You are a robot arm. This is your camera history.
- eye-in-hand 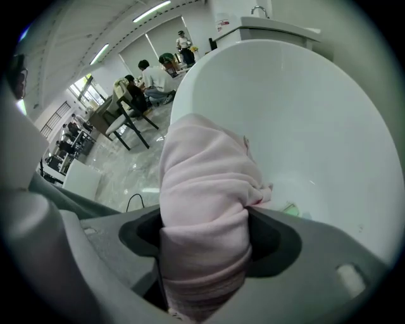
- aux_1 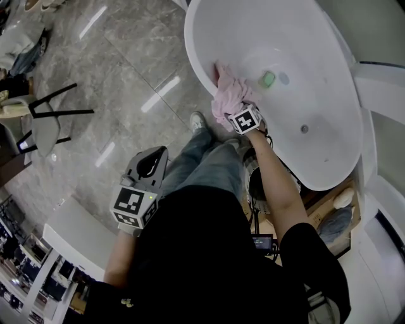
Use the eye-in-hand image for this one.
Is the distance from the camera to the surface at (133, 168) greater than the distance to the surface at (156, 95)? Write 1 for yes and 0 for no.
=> 0
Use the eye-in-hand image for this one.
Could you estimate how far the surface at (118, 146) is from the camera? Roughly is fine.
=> Roughly 166 cm.
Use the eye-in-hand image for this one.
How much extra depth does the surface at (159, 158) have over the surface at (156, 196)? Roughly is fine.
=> By about 23 cm.
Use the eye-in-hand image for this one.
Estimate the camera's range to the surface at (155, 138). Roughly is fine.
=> 133 cm, roughly.
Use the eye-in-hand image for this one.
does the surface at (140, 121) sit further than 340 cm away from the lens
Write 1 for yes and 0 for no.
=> 0
